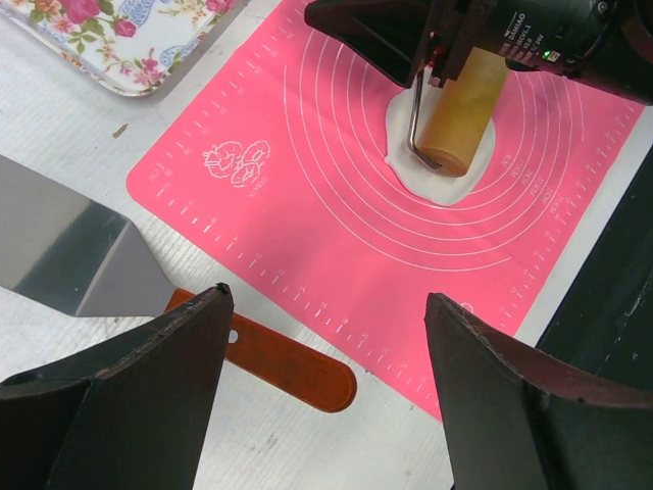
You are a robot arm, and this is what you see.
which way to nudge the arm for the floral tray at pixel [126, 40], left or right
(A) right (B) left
(B) left

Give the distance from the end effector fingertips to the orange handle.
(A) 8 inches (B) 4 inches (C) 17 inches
(B) 4 inches

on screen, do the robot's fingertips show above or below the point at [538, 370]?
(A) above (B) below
(A) above

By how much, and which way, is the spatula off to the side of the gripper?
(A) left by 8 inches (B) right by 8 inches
(A) left by 8 inches

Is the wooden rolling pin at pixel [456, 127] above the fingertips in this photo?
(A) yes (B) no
(A) yes

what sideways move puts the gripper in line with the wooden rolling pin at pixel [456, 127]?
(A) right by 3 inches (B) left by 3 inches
(A) right by 3 inches

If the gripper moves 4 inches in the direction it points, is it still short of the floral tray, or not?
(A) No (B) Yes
(B) Yes

